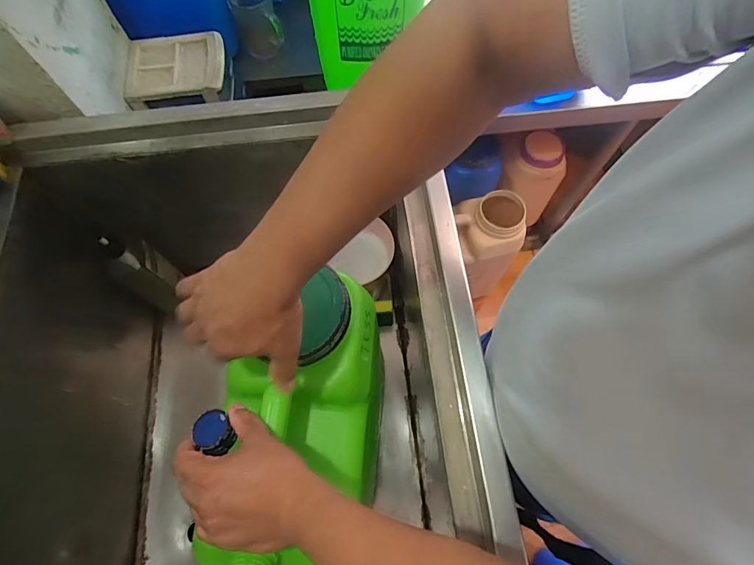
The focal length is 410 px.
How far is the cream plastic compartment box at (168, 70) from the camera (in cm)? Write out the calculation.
Edges: (125, 75), (226, 65)
Actual size: about 18.3 cm
Size in the image = sqrt((226 - 125)^2 + (75 - 65)^2) = 101 px
Depth = focal length * actual size / size in the image = 410 * 18.3 / 101 = 74.3 cm
